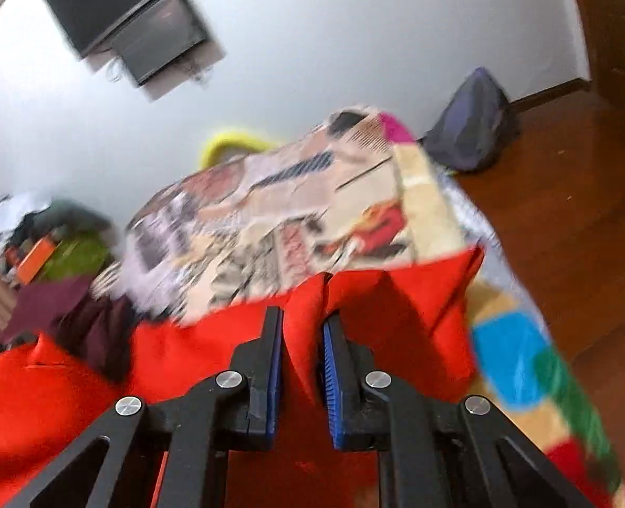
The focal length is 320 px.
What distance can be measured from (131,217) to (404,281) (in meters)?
1.74

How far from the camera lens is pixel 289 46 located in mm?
1162

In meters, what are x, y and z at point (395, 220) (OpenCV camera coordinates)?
(0.146, -0.058, 0.550)

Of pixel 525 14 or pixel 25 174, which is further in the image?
pixel 25 174

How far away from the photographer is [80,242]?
1.45m

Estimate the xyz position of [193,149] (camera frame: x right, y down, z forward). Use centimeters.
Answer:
(-57.5, -50.5, 142.5)

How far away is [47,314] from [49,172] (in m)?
1.50

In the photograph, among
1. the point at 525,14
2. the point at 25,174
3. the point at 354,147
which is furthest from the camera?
the point at 25,174

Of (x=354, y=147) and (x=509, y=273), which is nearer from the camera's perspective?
(x=509, y=273)

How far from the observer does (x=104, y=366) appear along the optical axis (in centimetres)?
36.9

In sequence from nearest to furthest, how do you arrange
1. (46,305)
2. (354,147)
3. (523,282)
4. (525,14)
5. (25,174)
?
1. (46,305)
2. (354,147)
3. (523,282)
4. (525,14)
5. (25,174)

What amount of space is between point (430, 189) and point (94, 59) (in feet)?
5.00

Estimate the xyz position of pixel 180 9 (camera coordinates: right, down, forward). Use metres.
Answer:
(-0.519, -0.980, 0.936)

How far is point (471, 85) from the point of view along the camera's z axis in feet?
3.61

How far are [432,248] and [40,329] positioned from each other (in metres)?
0.64

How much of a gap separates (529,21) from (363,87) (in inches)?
41.67

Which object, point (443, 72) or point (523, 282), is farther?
point (443, 72)

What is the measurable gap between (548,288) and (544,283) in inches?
0.76

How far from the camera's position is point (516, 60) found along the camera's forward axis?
121.5 centimetres

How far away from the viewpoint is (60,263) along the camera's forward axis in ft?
4.22

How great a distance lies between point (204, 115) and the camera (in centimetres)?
132.2

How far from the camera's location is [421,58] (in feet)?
4.03

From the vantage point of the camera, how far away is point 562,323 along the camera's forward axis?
2.273 feet
